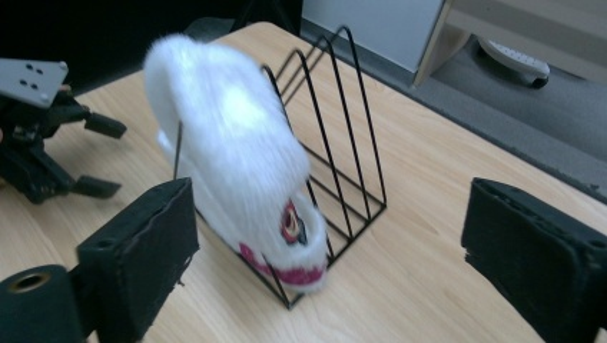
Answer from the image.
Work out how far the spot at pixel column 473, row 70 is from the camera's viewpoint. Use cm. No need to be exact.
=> Close to 162 centimetres.
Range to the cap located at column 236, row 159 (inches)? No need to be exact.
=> 7 inches.
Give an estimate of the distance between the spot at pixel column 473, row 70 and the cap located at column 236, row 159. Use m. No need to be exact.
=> My estimate is 1.80 metres.
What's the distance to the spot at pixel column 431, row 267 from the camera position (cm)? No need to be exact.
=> About 32 centimetres.
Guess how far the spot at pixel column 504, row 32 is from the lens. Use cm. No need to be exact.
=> The depth is 115 centimetres.
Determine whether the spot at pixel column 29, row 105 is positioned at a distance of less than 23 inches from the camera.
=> Yes.
